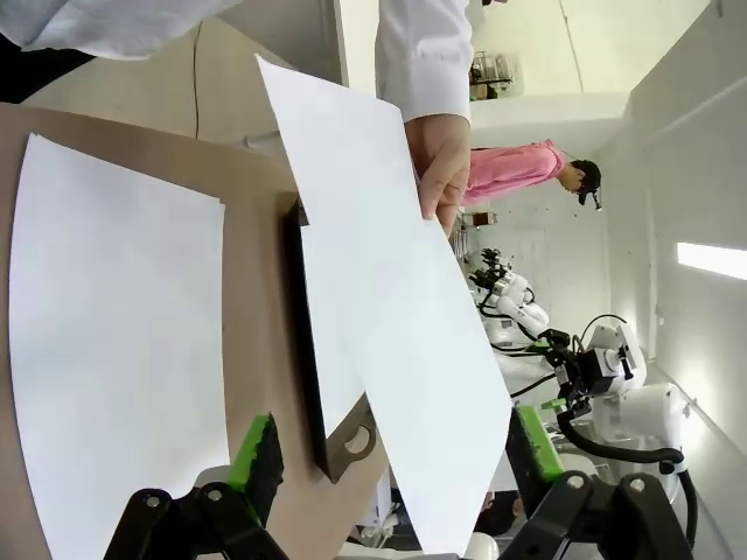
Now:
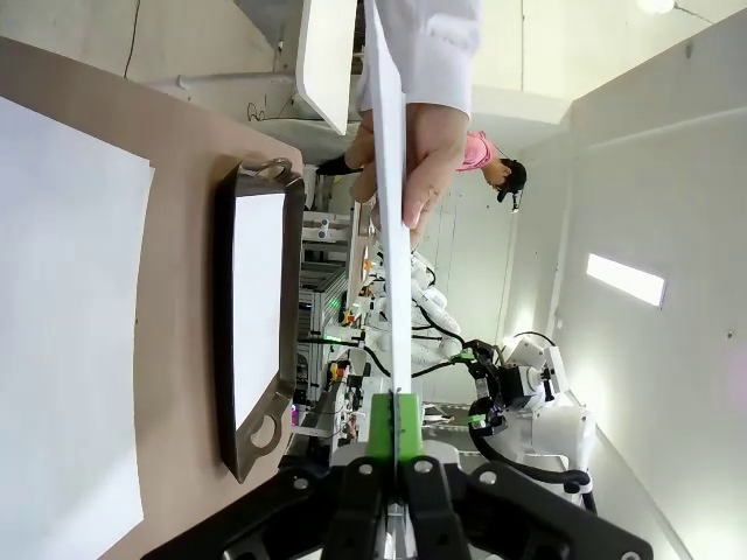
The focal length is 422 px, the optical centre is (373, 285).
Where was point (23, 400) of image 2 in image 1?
[126, 380]
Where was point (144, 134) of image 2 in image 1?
[210, 179]
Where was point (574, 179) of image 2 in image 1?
[649, 169]
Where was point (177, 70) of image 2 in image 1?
[243, 132]
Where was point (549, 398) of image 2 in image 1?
[628, 376]
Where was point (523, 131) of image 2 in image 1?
[591, 132]
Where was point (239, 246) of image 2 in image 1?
[314, 269]
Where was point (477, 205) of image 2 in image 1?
[565, 216]
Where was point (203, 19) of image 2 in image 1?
[260, 82]
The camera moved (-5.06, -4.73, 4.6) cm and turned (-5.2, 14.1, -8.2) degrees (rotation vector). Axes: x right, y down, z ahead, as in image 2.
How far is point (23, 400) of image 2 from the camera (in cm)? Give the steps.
Same point in image 1: (126, 380)
Lens distortion: too large to triangulate
Depth: about 16.9 cm
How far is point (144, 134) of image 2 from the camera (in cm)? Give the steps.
Same point in image 1: (210, 179)
Lens distortion: too large to triangulate
Depth: about 27.0 cm
